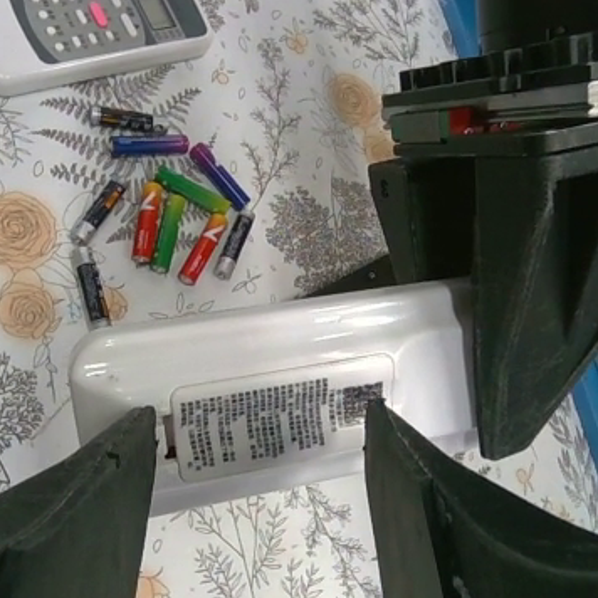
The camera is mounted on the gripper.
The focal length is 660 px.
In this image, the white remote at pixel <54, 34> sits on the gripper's left.
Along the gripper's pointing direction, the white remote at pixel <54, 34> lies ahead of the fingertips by 0.253 m.
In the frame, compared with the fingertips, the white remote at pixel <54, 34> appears higher.
